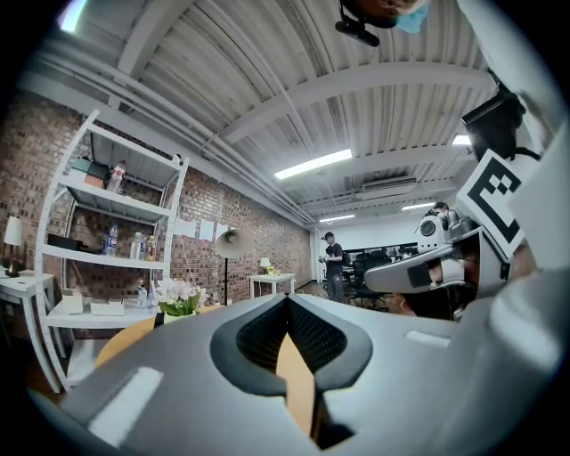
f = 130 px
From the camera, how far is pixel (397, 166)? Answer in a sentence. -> Pixel (397, 166) is at a depth of 198.8 centimetres.
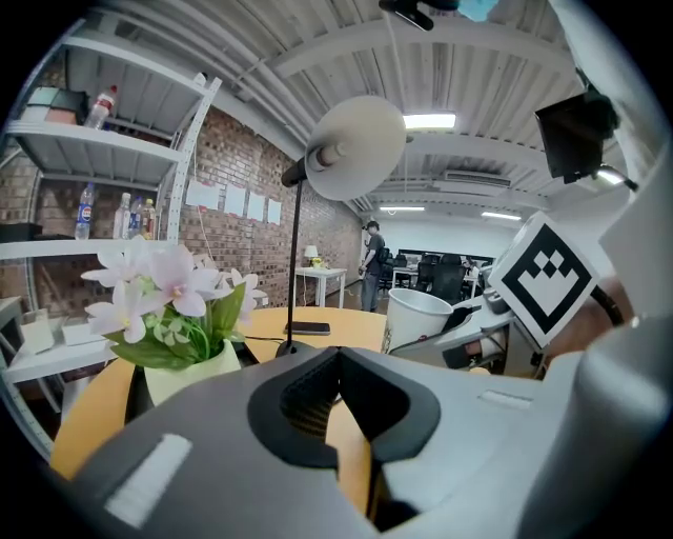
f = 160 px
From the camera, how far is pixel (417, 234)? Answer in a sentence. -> Pixel (417, 234) is at a depth of 454.2 centimetres.
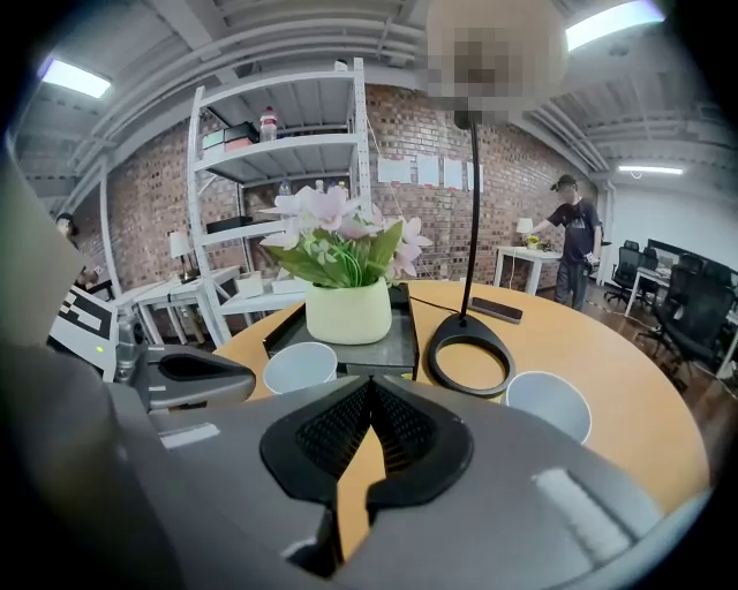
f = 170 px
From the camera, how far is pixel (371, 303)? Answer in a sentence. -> Pixel (371, 303) is at a depth of 20.9 centimetres.
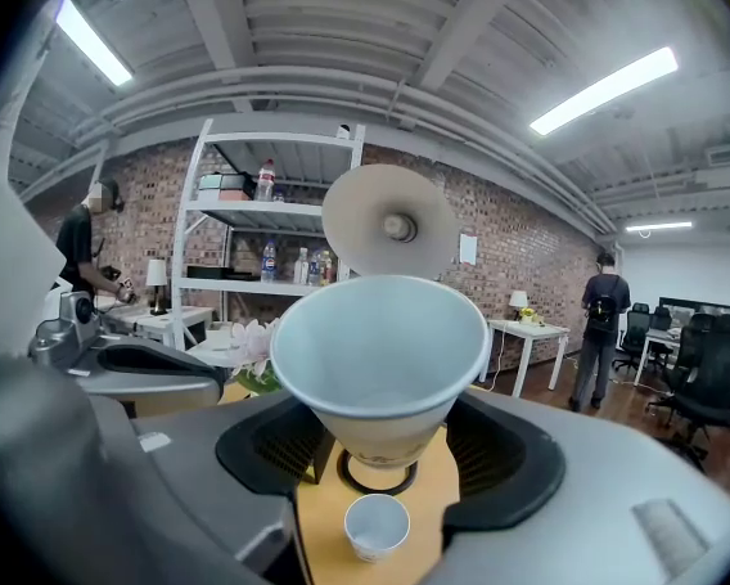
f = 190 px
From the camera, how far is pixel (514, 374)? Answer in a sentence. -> Pixel (514, 374) is at a depth of 191.4 centimetres.
